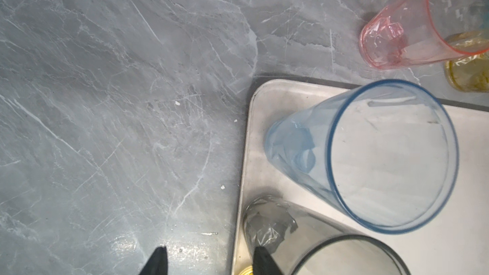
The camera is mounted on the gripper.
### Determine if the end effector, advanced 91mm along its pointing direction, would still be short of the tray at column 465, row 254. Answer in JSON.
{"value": true}

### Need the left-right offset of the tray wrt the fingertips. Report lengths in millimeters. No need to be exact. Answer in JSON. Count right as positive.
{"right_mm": 330}

